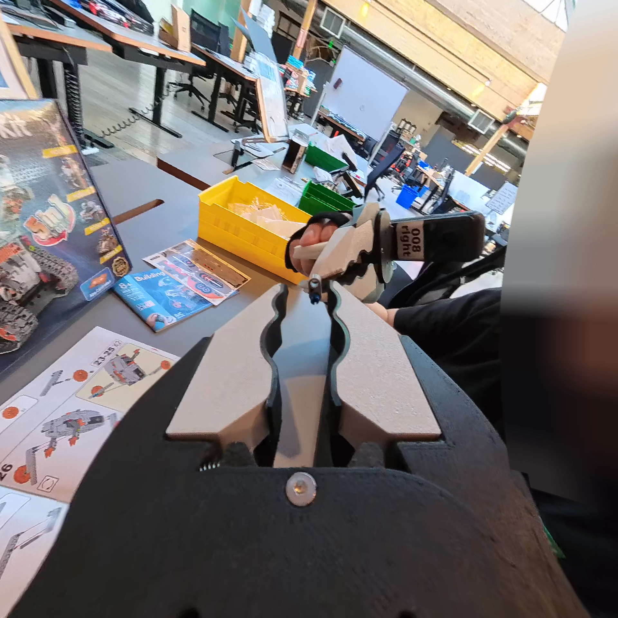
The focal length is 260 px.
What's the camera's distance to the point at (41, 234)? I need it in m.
0.289 metres
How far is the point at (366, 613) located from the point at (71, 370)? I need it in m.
0.407 metres
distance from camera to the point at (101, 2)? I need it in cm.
173.0 centimetres
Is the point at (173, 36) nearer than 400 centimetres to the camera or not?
yep
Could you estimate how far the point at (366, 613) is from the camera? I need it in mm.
37 millimetres
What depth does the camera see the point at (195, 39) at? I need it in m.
3.859 metres
